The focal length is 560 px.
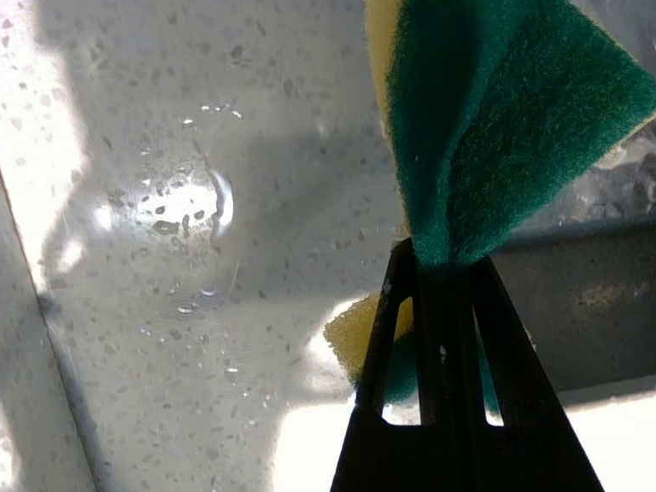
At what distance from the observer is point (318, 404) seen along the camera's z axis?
0.216 meters

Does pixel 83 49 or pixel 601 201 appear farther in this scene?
pixel 601 201

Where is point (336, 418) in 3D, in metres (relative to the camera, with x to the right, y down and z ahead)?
(0.004, 0.069, 0.218)

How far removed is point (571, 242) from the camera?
41.7 centimetres

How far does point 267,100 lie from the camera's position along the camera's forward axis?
0.615 feet

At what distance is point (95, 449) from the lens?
21.3 centimetres

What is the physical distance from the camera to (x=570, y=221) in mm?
426

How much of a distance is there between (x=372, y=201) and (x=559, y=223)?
0.282 meters

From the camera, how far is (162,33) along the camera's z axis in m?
0.181

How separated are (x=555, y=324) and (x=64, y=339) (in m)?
0.244

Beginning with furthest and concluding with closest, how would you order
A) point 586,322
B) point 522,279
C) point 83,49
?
point 522,279
point 586,322
point 83,49

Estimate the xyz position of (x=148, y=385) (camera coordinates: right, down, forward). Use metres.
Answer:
(-0.065, 0.051, 0.208)

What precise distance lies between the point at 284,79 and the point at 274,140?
0.020m

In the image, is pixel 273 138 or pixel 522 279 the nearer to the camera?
pixel 273 138

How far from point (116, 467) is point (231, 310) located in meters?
0.077

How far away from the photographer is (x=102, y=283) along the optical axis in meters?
0.198

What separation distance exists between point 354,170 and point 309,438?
0.351ft

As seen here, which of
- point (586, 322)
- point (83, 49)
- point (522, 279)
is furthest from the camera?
point (522, 279)

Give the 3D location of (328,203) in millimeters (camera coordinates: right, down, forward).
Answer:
(0, -15, 197)

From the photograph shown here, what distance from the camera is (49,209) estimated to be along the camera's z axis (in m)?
0.191

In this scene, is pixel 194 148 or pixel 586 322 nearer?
pixel 194 148

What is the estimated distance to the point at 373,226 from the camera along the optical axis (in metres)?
0.201

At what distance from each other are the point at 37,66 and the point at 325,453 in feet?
0.551
